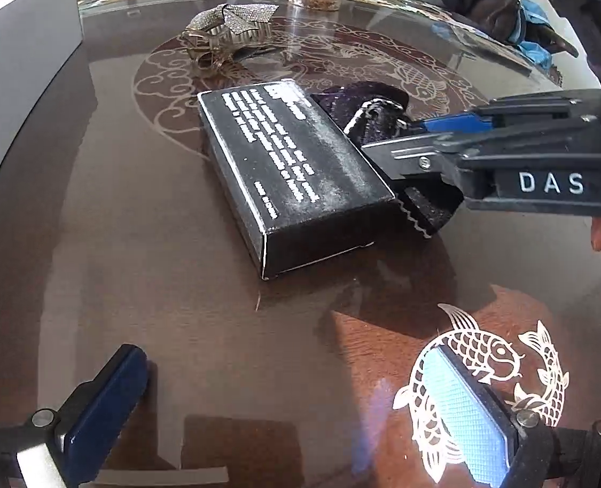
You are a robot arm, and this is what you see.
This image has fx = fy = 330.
Which is the more distant of the box @ (291, 165) and the spot at (441, 68)?
spot at (441, 68)

how far away is the spot at (451, 295) from the camera in this shot
Answer in cm. Number only.
15.2

What's the distance to the spot at (195, 81) from the camera position? Answer in cm. Number only.
22.8

Estimate the distance that separates the box @ (291, 165) and the spot at (460, 305). Answer in cm. Number only.
10.6

Is it the spot at (460, 305) or the spot at (146, 424) that's closer to the camera?
spot at (146, 424)

Determine whether the spot at (367, 86) or the spot at (381, 368) is closer to the camera.
spot at (381, 368)

Distance between the spot at (441, 68) and the spot at (367, 86) please
Answer in cm. Number only.
25.7

What's the distance between the spot at (451, 295) and the spot at (146, 424)? Answer in cm. Number only.
14.8

